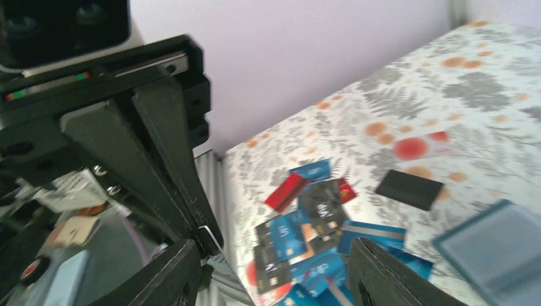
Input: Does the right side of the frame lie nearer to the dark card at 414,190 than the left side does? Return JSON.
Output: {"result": "yes"}
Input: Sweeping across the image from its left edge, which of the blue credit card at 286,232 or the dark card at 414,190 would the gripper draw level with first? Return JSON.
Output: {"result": "the blue credit card"}
